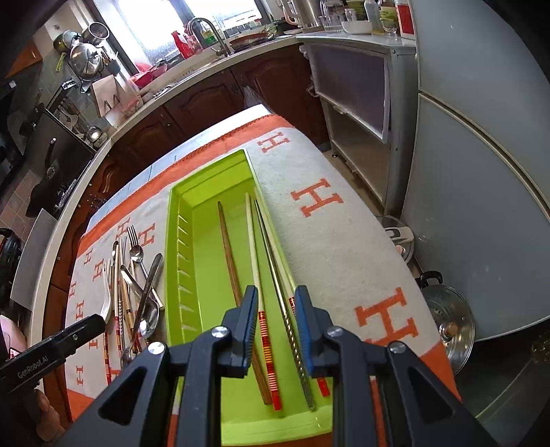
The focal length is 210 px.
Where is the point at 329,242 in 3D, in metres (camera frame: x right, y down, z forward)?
(0.052, 0.005, 0.198)

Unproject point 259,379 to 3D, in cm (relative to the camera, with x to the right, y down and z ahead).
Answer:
(-1.4, 11.9, 14.6)

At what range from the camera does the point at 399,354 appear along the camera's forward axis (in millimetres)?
62

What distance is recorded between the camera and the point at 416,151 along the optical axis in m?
0.454

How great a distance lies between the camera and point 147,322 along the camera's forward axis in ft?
0.685

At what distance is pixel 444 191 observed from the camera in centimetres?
39.8

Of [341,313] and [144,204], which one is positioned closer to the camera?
[341,313]

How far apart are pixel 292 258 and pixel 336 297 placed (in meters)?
0.058

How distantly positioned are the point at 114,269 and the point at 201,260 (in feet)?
0.668

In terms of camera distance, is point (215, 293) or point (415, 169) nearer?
point (215, 293)

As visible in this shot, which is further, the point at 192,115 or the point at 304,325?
the point at 192,115

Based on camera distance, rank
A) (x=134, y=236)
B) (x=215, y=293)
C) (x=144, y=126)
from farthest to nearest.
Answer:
(x=144, y=126) → (x=134, y=236) → (x=215, y=293)

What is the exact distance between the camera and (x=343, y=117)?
804mm

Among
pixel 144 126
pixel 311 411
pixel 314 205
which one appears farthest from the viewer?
pixel 144 126

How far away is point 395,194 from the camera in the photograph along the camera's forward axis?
69.0cm

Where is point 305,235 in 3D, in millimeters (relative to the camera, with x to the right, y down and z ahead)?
(30, -2, 211)

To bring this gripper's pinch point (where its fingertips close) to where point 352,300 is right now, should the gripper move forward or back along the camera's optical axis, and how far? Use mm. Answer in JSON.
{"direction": "forward", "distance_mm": 33}

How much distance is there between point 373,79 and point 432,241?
0.531 metres

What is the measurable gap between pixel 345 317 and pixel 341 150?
1060mm

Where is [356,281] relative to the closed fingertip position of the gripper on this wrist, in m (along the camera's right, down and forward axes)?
(0.068, 0.002, 0.040)

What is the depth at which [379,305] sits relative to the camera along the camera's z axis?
152 millimetres

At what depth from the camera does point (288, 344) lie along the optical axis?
0.159 meters

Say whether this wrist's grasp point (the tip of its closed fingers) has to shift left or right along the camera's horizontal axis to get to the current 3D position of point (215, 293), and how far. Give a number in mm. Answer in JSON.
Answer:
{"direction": "left", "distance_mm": 65}

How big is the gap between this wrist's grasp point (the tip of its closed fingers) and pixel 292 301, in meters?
0.053

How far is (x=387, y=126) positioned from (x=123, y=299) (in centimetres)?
74.3

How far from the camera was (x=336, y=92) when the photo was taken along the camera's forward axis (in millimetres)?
695

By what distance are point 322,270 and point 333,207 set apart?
0.237ft
